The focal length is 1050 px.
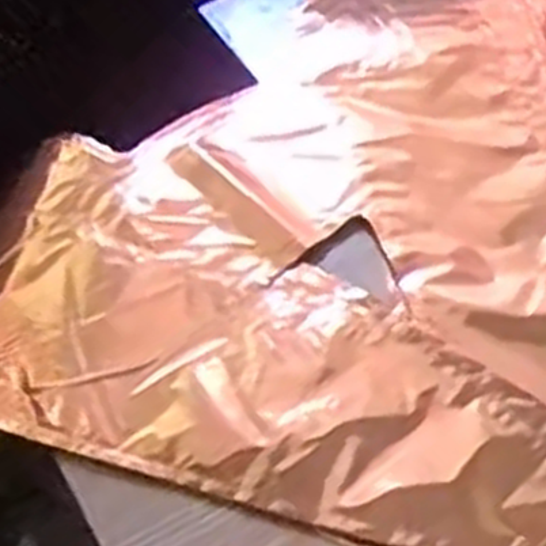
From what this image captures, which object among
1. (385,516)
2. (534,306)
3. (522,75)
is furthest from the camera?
(522,75)

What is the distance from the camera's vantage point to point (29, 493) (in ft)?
1.560

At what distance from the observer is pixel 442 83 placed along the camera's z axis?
59.5cm

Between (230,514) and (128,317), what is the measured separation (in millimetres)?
120

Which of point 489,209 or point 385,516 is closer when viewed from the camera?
point 385,516

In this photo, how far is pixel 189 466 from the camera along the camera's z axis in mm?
474

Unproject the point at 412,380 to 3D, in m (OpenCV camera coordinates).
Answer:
(0.065, 0.050, 0.484)

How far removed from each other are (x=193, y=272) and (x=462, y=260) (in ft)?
0.444

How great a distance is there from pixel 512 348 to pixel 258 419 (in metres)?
0.123

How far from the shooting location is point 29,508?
1.561 ft

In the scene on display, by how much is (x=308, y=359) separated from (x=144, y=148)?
0.542ft

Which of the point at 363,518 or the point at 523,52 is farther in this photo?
the point at 523,52

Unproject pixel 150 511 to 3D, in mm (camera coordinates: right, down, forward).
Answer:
(-54, 106, 469)

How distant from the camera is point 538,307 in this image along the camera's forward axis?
504mm

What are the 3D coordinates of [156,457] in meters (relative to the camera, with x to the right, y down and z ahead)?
(-0.052, 0.083, 0.479)

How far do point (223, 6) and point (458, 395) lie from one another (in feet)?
1.107

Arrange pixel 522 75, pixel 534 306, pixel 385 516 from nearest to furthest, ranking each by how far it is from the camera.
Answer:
pixel 385 516 → pixel 534 306 → pixel 522 75

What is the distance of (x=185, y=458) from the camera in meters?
0.476

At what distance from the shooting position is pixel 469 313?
503mm

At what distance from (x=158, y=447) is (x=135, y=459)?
1.2cm

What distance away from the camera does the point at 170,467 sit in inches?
18.69

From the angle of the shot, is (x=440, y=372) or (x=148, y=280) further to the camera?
(x=148, y=280)

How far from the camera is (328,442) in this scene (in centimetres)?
47.1
